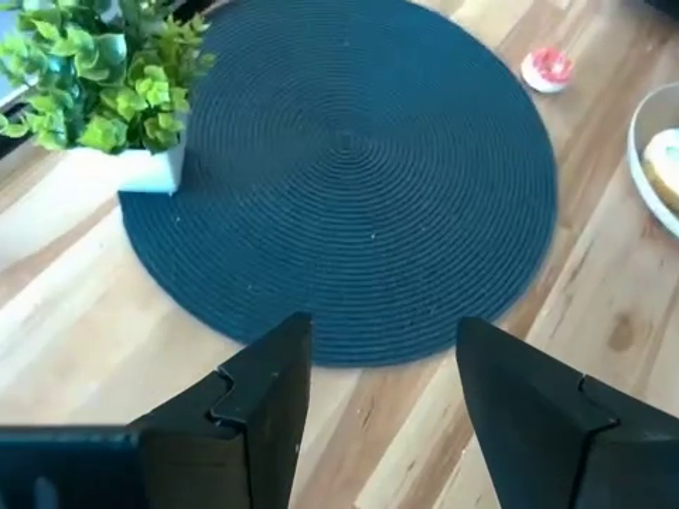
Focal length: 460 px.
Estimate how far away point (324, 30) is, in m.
0.449
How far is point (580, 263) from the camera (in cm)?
38.4
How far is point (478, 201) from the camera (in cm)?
39.4
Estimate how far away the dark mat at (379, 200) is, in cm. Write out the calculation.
Actual size ≈ 31.9 cm
Edge pixels: (194, 99), (527, 282)
Size in the image = √((527 - 194)² + (282 - 99)²) = 380 px
Distance from the camera = focal length × actual size / size in the image = 460 × 31.9 / 380 = 38.6 cm
